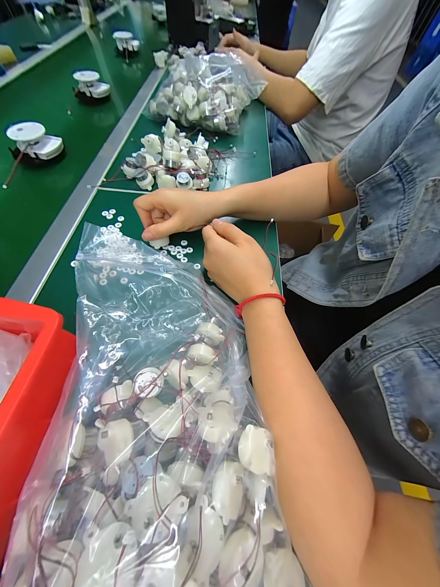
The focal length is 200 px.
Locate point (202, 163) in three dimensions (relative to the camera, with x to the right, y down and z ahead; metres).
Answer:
(-0.036, -0.262, 0.405)

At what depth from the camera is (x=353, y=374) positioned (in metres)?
0.232

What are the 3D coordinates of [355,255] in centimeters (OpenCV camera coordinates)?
(18.1, -5.2, 26.9)

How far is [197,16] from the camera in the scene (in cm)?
73.8

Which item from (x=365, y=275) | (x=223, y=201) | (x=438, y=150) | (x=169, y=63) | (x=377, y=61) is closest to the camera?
(x=438, y=150)

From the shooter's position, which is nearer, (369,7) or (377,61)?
(369,7)

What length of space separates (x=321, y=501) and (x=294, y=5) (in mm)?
3011

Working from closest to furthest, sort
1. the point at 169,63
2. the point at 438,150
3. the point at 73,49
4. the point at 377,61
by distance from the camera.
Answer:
the point at 438,150 → the point at 377,61 → the point at 169,63 → the point at 73,49

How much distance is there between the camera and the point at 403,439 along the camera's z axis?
0.161m

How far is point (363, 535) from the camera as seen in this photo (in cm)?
13.5

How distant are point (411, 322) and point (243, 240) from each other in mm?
191

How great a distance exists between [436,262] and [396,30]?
75.6 cm

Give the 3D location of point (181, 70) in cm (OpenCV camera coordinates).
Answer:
(-9.2, -52.8, 47.4)

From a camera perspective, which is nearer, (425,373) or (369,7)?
(425,373)

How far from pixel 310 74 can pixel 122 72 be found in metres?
0.756

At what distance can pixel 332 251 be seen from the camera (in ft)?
1.205

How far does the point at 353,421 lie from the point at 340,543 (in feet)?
0.457

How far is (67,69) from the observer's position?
0.740 meters

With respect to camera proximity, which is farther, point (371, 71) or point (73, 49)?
point (73, 49)

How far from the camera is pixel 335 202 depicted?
1.167 ft

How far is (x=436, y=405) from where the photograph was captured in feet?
0.488

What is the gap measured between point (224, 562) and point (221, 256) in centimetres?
25.2

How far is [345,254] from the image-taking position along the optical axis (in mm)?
287
